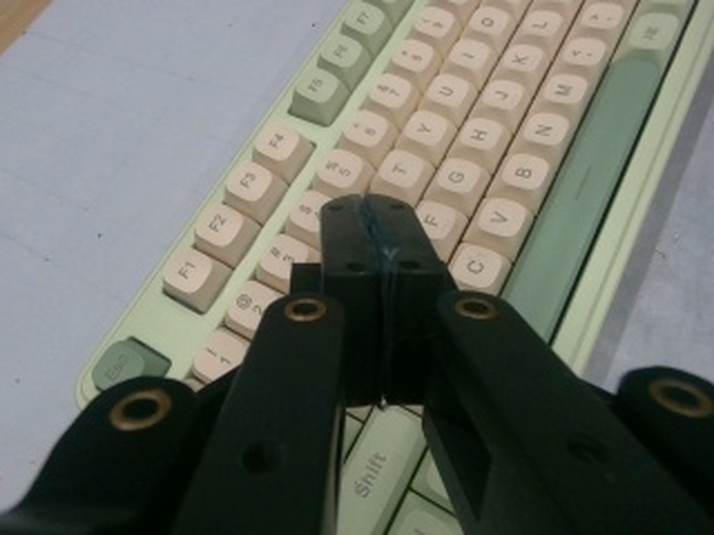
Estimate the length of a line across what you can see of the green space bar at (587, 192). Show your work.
True size ~ 1.7 cm
Edges: (557, 179), (608, 202)
Size in the image = sqrt((608 - 557)**2 + (202 - 179)**2) = 56 px
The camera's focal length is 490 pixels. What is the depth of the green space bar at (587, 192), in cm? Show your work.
Distance = focal length * true size / size in the image = 490 * 1.7 / 56 = 14.9 cm
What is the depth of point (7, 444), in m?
0.192
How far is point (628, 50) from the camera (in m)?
0.174
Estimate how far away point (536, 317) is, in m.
0.140
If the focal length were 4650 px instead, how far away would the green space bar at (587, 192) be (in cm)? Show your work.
Distance = focal length * true size / size in the image = 4650 * 1.7 / 56 = 141.2 cm
